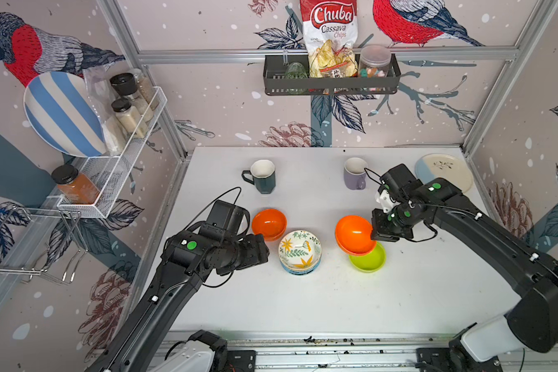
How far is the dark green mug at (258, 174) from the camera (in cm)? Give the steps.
Actual span ≈ 10.7 cm
Edges: (258, 159), (258, 189)
Apparent span = 189 - 159 = 30 px
Focal length ≈ 300 px
Distance from the camera = focal length · actual span / apparent span = 300 · 10.7 / 30 = 107.0 cm
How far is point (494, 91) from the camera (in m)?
1.052
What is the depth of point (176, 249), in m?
0.495
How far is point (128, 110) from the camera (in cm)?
76.9
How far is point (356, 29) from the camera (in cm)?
87.1
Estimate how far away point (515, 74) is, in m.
0.983
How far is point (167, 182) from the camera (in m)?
1.185
